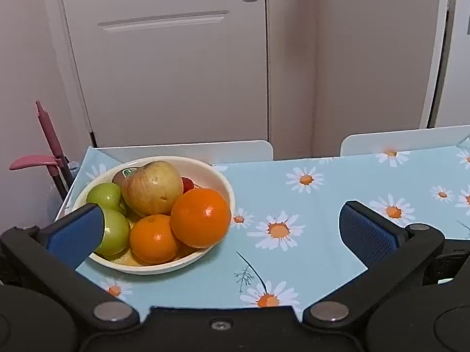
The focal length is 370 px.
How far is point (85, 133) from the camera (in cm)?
152.9
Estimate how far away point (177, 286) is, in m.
0.361
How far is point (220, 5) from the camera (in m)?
1.276
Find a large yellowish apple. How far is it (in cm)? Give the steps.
Location: (151, 191)
Opposite edges: (130, 207), (179, 174)
Apparent span = √((179 - 130)² + (207 - 174)²) = 59 px
Physical span ≈ 6.8 cm
Distance from the camera = focal length × physical span / apparent span = 370 × 6.8 / 59 = 42.6 cm
